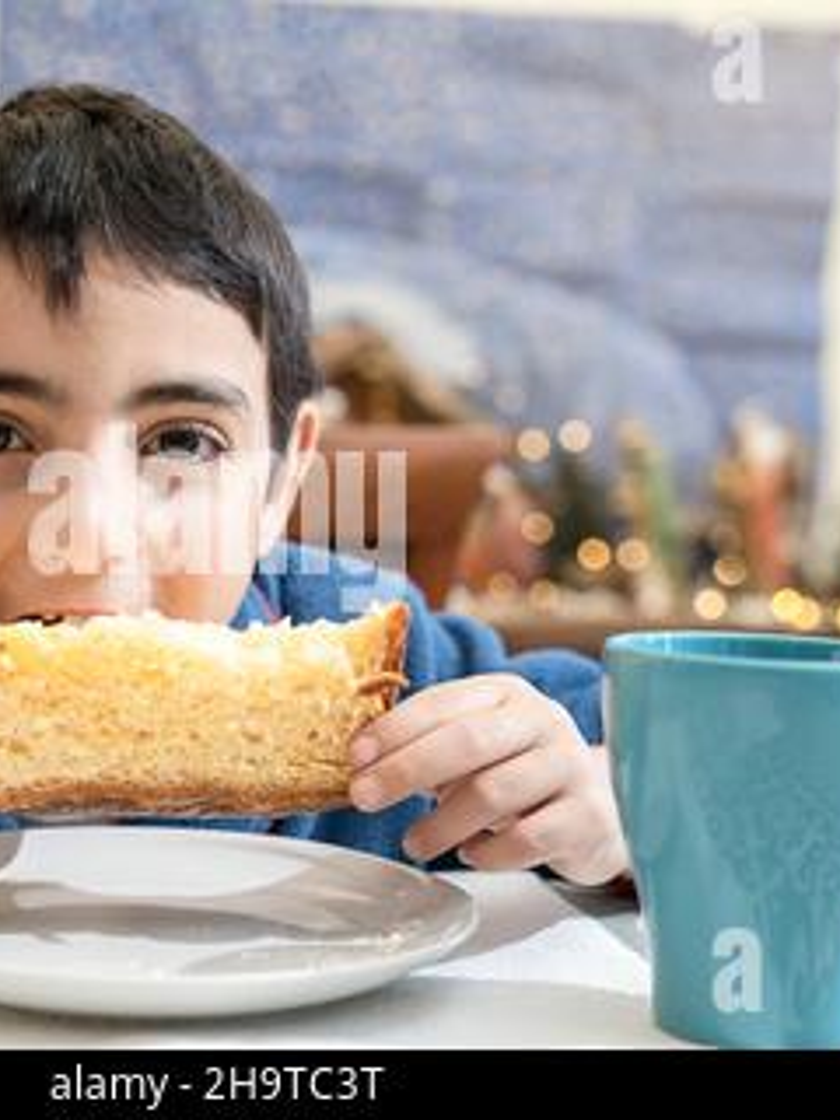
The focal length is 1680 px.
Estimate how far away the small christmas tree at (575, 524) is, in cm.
294.3
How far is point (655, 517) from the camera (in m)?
2.963
